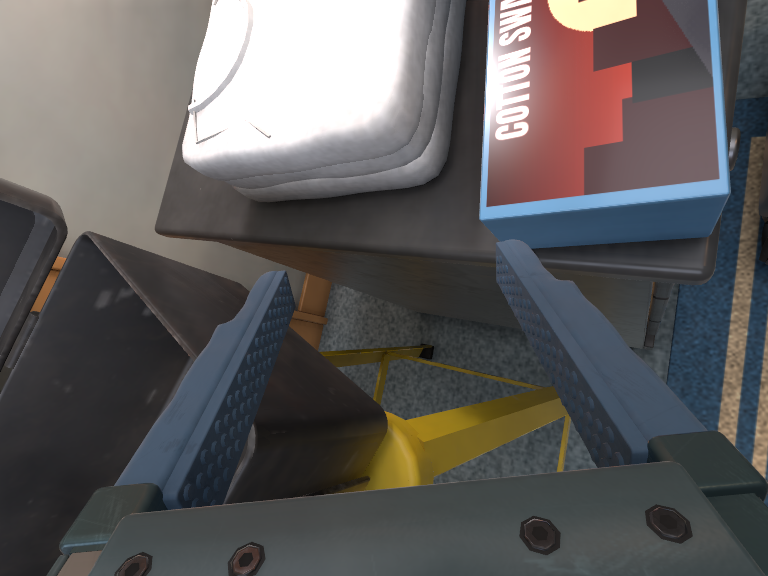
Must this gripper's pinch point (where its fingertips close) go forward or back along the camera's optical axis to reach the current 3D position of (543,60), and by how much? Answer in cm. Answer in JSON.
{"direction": "forward", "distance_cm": 4.5}

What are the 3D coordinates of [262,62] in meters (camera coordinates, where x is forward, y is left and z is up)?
(0.296, 0.084, 0.157)

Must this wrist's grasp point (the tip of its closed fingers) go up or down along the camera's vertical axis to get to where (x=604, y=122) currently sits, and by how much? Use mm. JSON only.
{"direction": "up", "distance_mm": 70}

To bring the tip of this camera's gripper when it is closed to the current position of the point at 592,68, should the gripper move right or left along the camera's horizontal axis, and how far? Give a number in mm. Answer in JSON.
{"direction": "right", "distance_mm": 95}

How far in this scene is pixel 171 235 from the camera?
456 mm

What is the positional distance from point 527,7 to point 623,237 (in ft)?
0.430

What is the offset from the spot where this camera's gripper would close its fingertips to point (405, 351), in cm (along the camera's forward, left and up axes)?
(70.9, -4.1, -13.6)

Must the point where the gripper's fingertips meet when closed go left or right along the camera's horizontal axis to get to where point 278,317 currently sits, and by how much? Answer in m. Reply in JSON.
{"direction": "left", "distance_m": 0.040}

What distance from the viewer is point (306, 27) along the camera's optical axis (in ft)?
0.907

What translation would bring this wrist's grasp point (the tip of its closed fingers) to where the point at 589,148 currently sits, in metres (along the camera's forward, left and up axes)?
(0.025, -0.090, 0.058)

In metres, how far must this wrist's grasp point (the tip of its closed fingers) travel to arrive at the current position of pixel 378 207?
0.158

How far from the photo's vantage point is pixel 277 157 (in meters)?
0.276

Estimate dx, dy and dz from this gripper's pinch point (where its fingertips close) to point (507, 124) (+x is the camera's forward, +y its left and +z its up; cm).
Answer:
(4.8, -6.0, 7.8)

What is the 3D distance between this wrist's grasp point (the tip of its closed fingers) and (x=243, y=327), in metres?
0.063

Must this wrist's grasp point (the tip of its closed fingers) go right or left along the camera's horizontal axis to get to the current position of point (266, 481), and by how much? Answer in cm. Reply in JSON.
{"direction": "left", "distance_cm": 5.3}

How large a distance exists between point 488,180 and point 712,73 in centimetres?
9.8

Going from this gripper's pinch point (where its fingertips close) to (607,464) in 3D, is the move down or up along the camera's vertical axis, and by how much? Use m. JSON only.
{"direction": "down", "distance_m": 0.040}

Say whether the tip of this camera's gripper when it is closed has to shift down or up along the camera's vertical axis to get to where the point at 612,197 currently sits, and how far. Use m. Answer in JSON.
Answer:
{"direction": "up", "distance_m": 0.034}

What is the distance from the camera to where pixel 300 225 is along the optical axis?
0.353 m

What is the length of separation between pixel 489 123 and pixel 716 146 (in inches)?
3.86
